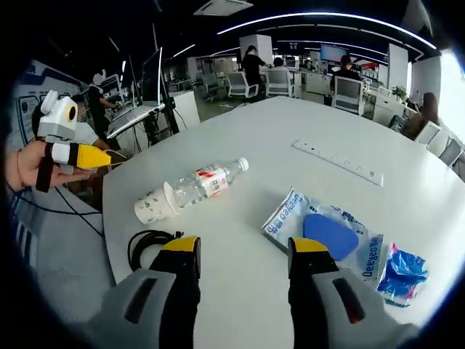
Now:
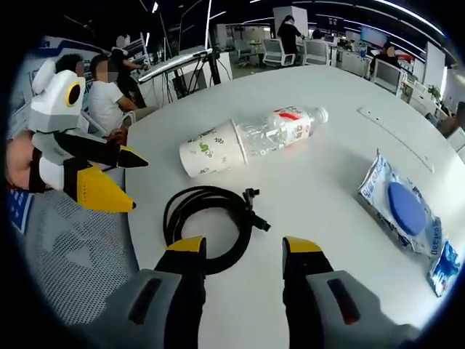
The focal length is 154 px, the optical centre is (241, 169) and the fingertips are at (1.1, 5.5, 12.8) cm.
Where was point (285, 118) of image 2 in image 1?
[202, 177]
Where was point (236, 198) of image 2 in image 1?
[171, 238]
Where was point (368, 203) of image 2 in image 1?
[273, 239]
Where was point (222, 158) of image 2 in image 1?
[159, 211]
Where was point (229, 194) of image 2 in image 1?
[167, 235]
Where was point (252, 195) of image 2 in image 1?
[179, 236]
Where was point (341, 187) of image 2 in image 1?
[253, 226]
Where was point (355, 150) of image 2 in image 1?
[274, 189]
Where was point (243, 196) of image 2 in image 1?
[175, 236]
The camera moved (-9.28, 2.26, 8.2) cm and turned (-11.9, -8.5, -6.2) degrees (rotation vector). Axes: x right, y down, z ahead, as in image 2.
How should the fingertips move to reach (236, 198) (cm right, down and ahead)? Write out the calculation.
Match in image 1: (171, 238)
Lens distortion: too large to triangulate
Depth by eye ≈ 18.7 cm
Right of the camera ≈ -0.6 cm
Down from the camera ≈ 3.7 cm
From the fingertips = (right, down, depth) - fingertips = (-0.6, 3.7, 18.7) - (1.1, 5.5, 12.8) = (-1.7, -1.8, 5.9) cm
Between the fingers? no
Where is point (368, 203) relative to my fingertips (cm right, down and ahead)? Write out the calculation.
Match in image 1: (273, 239)
Lens distortion: too large to triangulate
Depth by eye ≈ 15.4 cm
Right of the camera ≈ 17.5 cm
Down from the camera ≈ 4.8 cm
From the fingertips = (right, down, depth) - fingertips = (17.5, 4.8, 15.4) - (1.1, 5.5, 12.8) = (16.4, -0.7, 2.6) cm
Between the fingers? no
